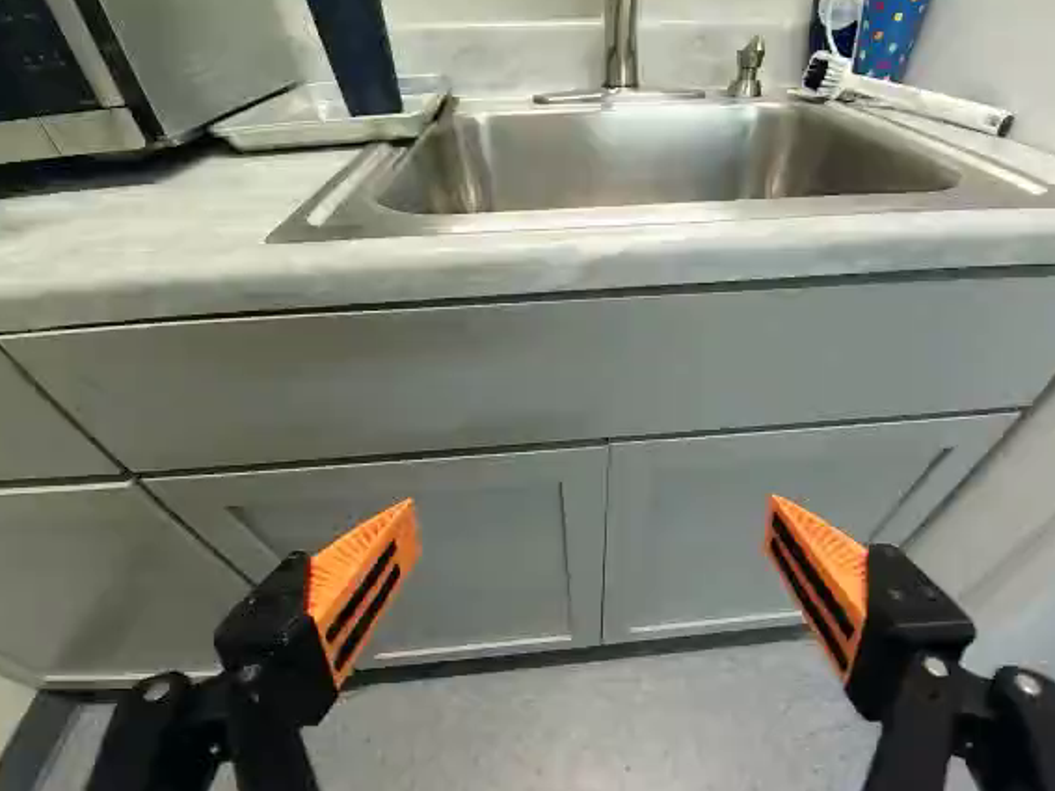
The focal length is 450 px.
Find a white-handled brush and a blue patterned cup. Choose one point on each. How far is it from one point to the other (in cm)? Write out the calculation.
White-handled brush: at (828, 77), depth ≈ 61.1 cm
Blue patterned cup: at (895, 10), depth ≈ 57.2 cm
Offset in the image plane ≈ 9.8 cm
Depth offset = 61.1 − 57.2 = 3.9 cm
Straight-line distance = √(offset in the image plane² + depth offset²) = √(9.8² + 3.9²) = 10.5 cm
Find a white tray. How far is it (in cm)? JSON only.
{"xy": [320, 121], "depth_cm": 46.5}
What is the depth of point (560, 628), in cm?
78.4
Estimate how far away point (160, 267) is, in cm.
29.0
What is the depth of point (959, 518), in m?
0.589
